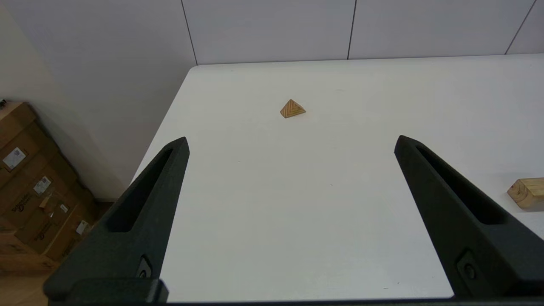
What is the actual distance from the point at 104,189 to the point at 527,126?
1373 millimetres

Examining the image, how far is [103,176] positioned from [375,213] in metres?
1.083

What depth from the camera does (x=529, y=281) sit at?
6.1cm

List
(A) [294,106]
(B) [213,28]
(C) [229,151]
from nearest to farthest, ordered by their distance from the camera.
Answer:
(C) [229,151] < (A) [294,106] < (B) [213,28]

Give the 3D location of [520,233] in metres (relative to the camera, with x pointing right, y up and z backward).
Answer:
(0.063, -0.020, -0.071)

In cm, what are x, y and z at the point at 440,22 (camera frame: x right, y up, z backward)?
(40.3, 32.9, -66.4)

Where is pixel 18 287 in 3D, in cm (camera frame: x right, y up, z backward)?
(-97.4, -49.4, -103.0)

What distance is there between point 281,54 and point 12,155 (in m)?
0.885

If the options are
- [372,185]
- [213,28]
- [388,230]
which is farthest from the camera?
[213,28]

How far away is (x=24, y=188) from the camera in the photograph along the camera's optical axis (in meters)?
0.883

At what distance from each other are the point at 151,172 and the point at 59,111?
102.9 centimetres

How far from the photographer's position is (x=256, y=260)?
331 mm

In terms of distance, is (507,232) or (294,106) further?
(294,106)

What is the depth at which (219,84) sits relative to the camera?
633 millimetres

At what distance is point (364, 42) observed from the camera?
2.272ft

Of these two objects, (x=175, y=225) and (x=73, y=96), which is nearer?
(x=175, y=225)

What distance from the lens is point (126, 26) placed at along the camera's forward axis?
661 mm

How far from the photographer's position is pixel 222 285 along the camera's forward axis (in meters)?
0.309

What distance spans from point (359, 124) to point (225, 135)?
0.252 meters

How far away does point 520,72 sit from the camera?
66.0cm

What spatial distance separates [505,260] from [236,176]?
38.4cm

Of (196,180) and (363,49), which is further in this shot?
(363,49)

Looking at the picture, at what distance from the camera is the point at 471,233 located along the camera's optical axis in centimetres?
7.5
